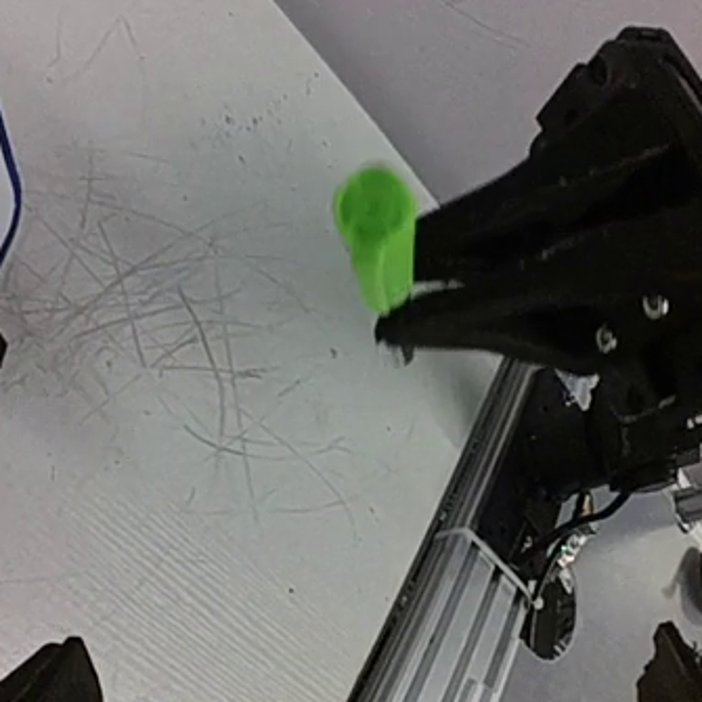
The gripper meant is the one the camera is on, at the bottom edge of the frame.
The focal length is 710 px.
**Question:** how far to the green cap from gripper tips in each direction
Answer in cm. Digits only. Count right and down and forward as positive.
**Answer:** [0.0, -5.8, 4.1]

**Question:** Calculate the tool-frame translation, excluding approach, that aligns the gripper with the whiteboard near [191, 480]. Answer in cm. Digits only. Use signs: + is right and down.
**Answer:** [-9.7, 14.6]

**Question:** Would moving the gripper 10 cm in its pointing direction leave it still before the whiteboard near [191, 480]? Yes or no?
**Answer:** Yes

